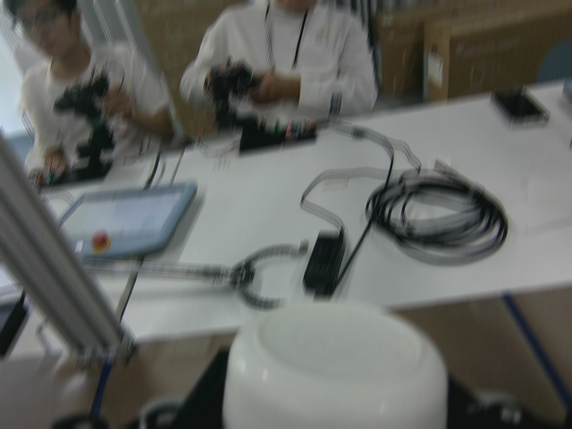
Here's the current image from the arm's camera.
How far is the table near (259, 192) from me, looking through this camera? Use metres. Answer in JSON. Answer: {"estimate_m": 0.887}
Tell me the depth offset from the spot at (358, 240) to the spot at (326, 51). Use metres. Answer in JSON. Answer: {"estimate_m": 0.561}
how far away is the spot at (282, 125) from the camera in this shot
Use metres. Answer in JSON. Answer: {"estimate_m": 1.199}
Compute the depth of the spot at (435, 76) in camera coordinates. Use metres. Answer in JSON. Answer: {"estimate_m": 2.540}
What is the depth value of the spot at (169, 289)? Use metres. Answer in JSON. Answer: {"estimate_m": 0.698}
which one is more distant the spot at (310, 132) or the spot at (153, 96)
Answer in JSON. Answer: {"estimate": "spot at (153, 96)"}
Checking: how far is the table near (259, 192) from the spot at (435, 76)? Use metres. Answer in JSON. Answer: {"estimate_m": 2.072}
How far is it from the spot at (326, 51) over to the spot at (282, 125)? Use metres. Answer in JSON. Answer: {"estimate_m": 0.285}
